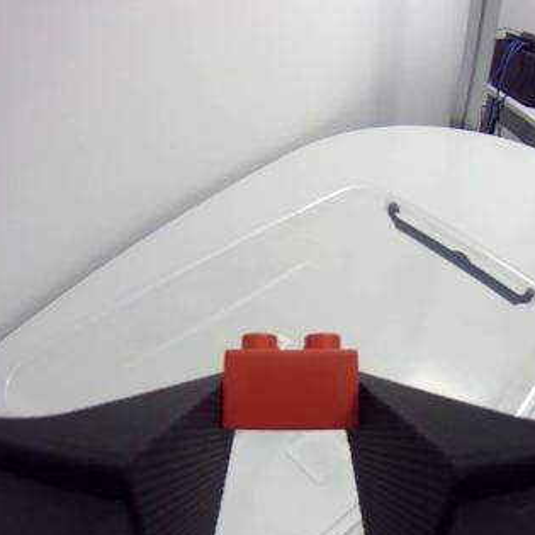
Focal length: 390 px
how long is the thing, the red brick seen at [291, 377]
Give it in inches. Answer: close to 1.3 inches
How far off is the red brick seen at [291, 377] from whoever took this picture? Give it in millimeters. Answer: Estimated at 89 millimeters.
